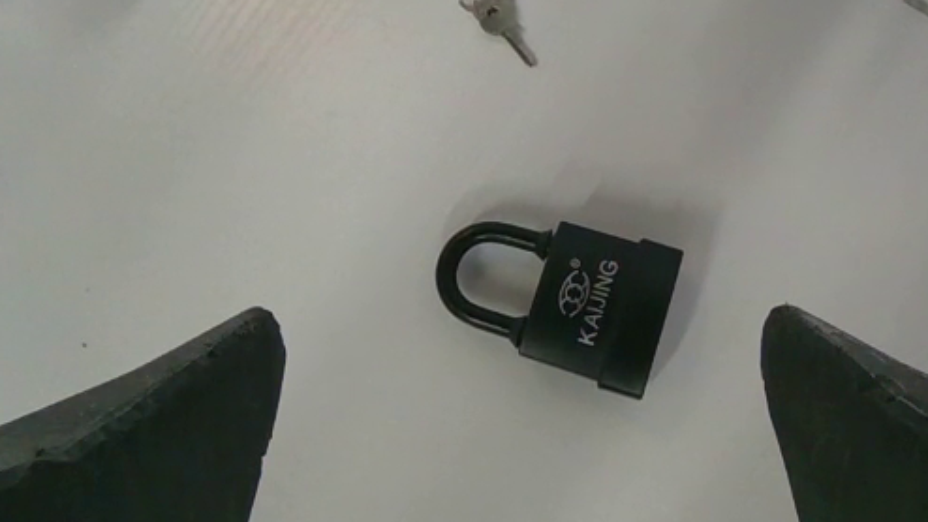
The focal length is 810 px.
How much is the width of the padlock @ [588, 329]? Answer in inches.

2.1 in

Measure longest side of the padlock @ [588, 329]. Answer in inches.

3.5 in

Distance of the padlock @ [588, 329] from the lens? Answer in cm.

29.1 cm

